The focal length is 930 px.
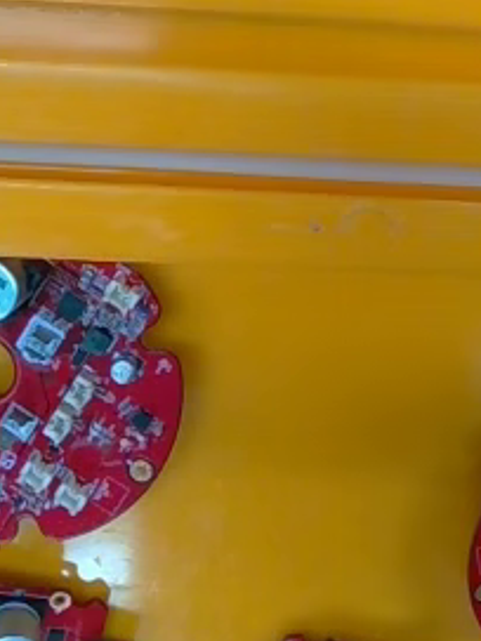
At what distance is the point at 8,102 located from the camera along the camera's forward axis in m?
0.163

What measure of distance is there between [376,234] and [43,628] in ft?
0.546

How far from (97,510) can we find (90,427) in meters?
0.024

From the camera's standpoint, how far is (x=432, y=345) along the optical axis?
0.254 meters

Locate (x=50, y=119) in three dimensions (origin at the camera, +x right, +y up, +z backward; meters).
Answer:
(-0.034, 0.036, -0.164)

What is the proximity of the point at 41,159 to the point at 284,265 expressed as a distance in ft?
0.162

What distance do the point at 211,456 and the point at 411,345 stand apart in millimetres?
64

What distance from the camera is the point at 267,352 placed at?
0.828 feet

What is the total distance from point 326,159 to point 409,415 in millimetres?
113

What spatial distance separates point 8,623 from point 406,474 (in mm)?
120

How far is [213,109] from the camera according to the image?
0.165 meters

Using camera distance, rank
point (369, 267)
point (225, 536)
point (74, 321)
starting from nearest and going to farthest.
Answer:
point (369, 267)
point (74, 321)
point (225, 536)

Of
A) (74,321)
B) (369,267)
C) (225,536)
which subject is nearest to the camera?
(369,267)

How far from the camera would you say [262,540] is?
0.907ft

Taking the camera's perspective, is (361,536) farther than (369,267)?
Yes

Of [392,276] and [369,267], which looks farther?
[392,276]

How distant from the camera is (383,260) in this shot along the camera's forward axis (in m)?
0.177

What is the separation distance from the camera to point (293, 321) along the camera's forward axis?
0.249 m

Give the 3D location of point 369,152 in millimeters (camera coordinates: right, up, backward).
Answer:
(24, 31, -169)

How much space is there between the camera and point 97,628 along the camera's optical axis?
0.924 ft

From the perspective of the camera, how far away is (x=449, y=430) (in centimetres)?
26.4

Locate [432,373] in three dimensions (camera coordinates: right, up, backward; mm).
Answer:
(53, -15, -257)
